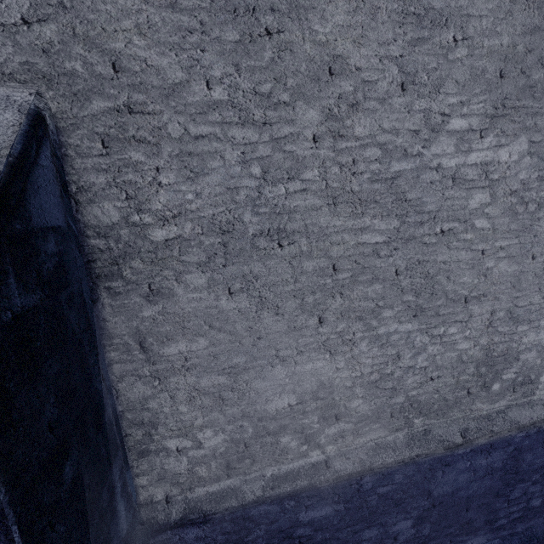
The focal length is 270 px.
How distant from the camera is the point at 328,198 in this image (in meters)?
2.39

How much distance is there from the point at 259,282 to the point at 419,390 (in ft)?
7.24

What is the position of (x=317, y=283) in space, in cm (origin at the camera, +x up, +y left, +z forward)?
(-11, -42, 254)

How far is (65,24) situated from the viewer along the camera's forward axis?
1.83 metres

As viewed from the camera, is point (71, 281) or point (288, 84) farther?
point (288, 84)

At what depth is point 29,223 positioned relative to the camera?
1.56 metres

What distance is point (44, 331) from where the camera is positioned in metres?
1.60

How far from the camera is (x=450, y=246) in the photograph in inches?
107

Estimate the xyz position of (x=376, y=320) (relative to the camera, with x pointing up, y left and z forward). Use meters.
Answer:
(-0.49, -1.05, 2.73)

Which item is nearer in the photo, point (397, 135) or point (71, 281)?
point (71, 281)

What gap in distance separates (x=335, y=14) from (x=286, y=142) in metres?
1.01

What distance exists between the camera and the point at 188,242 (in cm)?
225

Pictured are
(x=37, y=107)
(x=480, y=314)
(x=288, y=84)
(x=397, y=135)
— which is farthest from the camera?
(x=480, y=314)

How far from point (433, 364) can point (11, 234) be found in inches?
146

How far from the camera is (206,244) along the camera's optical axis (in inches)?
89.8

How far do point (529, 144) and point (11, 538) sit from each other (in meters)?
4.65

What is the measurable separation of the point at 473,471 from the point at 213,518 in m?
2.97

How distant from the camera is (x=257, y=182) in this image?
226 centimetres

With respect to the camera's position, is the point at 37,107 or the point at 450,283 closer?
the point at 37,107

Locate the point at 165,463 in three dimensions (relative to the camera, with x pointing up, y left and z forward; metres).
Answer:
(-1.85, 1.03, 2.62)

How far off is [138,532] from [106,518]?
626 millimetres

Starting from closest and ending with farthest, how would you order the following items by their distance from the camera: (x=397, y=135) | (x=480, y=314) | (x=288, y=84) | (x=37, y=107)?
(x=37, y=107) → (x=288, y=84) → (x=397, y=135) → (x=480, y=314)

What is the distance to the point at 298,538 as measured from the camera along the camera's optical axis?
2906 millimetres
